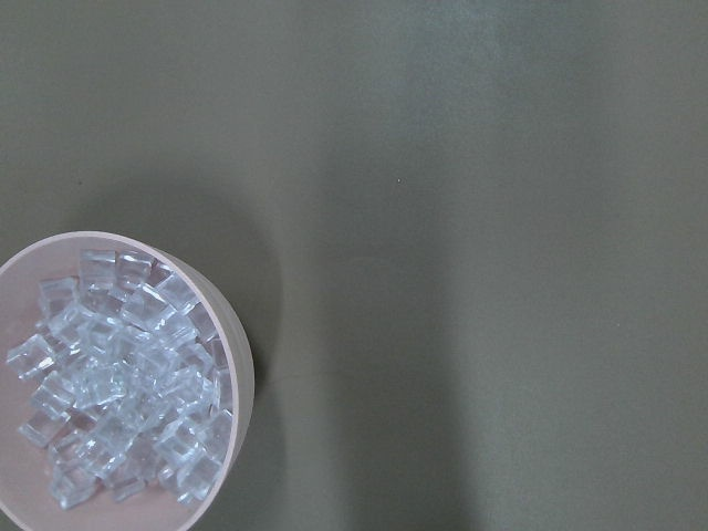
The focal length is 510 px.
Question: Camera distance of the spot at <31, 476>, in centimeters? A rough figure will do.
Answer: It's about 35 centimeters away.

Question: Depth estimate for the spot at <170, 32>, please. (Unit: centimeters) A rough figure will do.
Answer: About 40 centimeters.

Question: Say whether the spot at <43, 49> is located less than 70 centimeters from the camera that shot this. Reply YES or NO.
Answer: YES

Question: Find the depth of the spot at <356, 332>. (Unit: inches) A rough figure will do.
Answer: It's 15 inches away.

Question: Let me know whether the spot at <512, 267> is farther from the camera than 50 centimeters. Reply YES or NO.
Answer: NO

